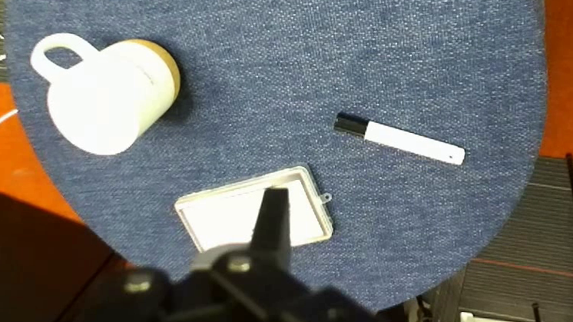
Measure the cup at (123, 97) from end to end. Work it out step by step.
Physical size ≈ 11.7 cm
Edge pixels: (48, 91), (174, 102)
Apparent size = sqrt((174 - 48)^2 + (102 - 91)^2) = 126 px
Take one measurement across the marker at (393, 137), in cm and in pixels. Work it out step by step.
Physical size ≈ 14.3 cm
Edge pixels: (335, 120), (463, 158)
Apparent size = sqrt((463 - 335)^2 + (158 - 120)^2) = 134 px
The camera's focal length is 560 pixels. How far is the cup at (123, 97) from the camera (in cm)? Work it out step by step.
Distance from the camera = focal length * physical size / apparent size = 560 * 11.7 / 126 = 52.0 cm
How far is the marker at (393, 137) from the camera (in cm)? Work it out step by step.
Distance from the camera = focal length * physical size / apparent size = 560 * 14.3 / 134 = 59.8 cm
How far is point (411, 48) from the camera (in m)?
0.562
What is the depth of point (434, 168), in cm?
61.8
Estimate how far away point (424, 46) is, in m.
0.559
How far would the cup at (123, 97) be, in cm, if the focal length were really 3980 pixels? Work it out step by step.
Distance from the camera = focal length * physical size / apparent size = 3980 * 11.7 / 126 = 369.6 cm
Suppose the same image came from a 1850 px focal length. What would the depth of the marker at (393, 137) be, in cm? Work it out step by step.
Distance from the camera = focal length * physical size / apparent size = 1850 * 14.3 / 134 = 197.4 cm
